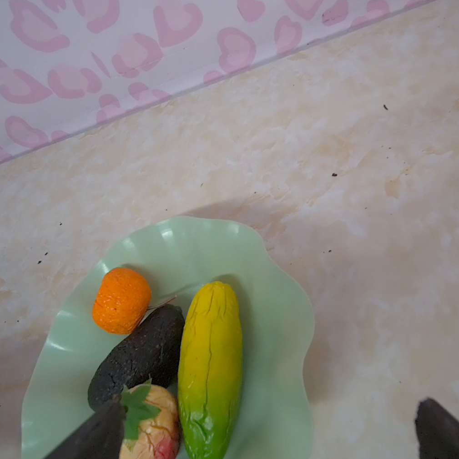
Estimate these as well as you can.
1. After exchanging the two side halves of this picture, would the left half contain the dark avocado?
no
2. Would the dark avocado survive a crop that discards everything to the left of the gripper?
no
